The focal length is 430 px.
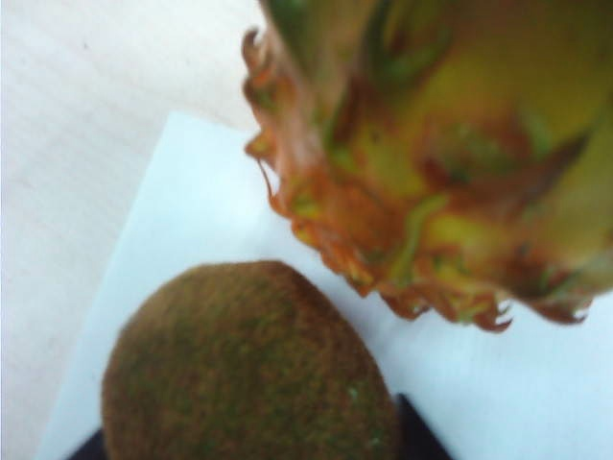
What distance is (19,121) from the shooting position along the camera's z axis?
0.136 metres

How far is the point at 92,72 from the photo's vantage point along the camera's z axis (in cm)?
14.3

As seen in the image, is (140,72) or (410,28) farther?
(140,72)

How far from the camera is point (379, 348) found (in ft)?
0.420

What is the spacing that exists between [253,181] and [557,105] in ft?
0.350

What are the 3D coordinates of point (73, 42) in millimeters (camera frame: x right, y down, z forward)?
(-77, -61, 145)

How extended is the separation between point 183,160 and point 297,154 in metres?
0.072

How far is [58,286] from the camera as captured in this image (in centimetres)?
12.5

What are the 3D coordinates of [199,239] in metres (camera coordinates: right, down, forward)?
(-0.032, 0.003, 0.132)

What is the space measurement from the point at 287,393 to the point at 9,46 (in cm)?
14.6

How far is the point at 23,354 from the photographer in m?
0.119

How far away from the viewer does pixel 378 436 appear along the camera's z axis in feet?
0.238

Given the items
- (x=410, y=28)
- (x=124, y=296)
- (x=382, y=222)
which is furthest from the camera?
(x=124, y=296)

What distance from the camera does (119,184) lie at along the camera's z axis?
0.134 m

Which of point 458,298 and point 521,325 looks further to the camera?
point 521,325

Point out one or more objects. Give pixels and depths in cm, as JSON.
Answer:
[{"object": "pineapple", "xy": [432, 144], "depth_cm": 5.0}, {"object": "kiwi", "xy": [250, 375], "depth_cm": 7.2}]

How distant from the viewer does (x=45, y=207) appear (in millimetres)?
130

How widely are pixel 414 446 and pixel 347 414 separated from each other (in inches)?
0.94
